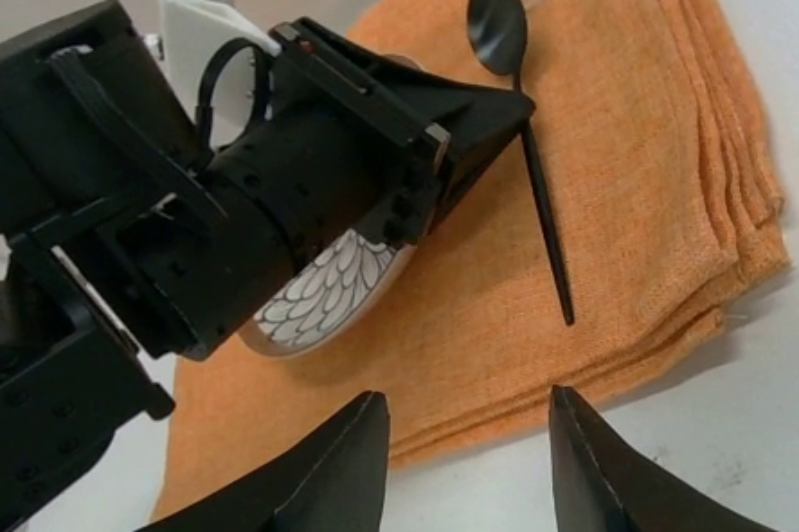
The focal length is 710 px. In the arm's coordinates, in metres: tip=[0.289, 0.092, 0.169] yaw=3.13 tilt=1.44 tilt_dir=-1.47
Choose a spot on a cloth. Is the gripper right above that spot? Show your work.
Cloth: at (634, 200)
Where the gripper would land: (768, 526)
Offset right in the picture: about -0.022 m
Offset up in the picture: about 0.141 m
Picture right, in the arm's axes = (cos(yaw), sin(yaw)) = (cos(3.13), sin(3.13)) = (-1.000, 0.012)
Picture up, in the arm's axes = (-sin(yaw), cos(yaw)) = (-0.012, -1.000)
Move = offset right * picture right + offset up * picture up = -0.022 * (-1.000, 0.012) + 0.141 * (-0.012, -1.000) = (0.020, -0.141) m
Goal = tip + move = (0.289, 0.092) + (0.020, -0.141) = (0.309, -0.049) m
Distance to move = sqrt(0.020^2 + (-0.141)^2) = 0.142 m
Lined up (within 0.02 m)? 0.142 >= 0.02, so no
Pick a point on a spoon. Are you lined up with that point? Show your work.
Spoon: at (526, 146)
Where the gripper would land: (768, 526)
Offset right in the picture: about -0.075 m
Offset up in the picture: about 0.203 m
Picture right, in the arm's axes = (cos(yaw), sin(yaw)) = (cos(3.13), sin(3.13)) = (-1.000, 0.012)
Picture up, in the arm's axes = (-sin(yaw), cos(yaw)) = (-0.012, -1.000)
Move = offset right * picture right + offset up * picture up = -0.075 * (-1.000, 0.012) + 0.203 * (-0.012, -1.000) = (0.073, -0.204) m
Goal = tip + move = (0.289, 0.092) + (0.073, -0.204) = (0.362, -0.112) m
Distance to move = sqrt(0.073^2 + (-0.204)^2) = 0.217 m
Lined up (within 0.02 m)? 0.217 >= 0.02, so no
